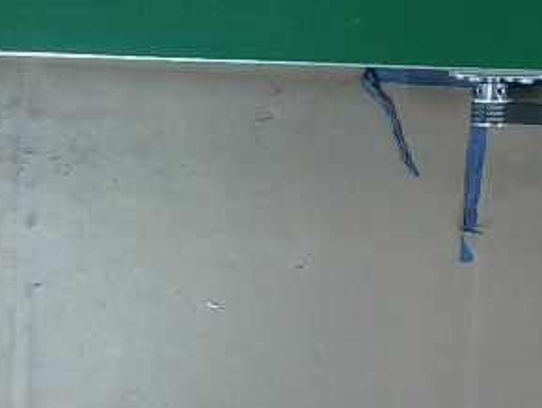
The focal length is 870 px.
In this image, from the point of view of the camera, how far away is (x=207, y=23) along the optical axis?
0.41m

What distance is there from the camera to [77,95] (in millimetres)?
492

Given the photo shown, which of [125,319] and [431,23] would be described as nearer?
[431,23]

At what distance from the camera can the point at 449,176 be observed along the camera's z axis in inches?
18.49

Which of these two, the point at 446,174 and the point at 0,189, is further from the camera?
the point at 0,189

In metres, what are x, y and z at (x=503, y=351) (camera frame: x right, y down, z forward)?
(0.130, 0.083, 0.478)

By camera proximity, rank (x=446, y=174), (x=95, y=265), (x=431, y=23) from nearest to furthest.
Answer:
(x=431, y=23) → (x=446, y=174) → (x=95, y=265)

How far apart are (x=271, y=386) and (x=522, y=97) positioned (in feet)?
0.71

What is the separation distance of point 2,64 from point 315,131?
17.6 cm

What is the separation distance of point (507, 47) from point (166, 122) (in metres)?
0.20

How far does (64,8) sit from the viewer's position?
1.360ft

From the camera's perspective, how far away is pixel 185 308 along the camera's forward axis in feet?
1.64

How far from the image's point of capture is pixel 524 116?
1.356 feet

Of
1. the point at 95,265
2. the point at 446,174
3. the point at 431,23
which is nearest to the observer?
the point at 431,23

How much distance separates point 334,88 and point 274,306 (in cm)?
12.6

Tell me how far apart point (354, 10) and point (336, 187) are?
11.6 cm

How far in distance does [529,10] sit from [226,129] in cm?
18.0

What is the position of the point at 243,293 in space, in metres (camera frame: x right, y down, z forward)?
(-0.015, 0.050, 0.494)

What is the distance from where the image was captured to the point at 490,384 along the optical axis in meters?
0.48

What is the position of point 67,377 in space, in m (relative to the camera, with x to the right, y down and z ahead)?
(-0.113, 0.097, 0.514)

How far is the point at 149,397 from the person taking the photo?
0.51 m

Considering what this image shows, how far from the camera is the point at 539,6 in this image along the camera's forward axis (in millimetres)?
384

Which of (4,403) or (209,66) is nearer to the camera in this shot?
(209,66)
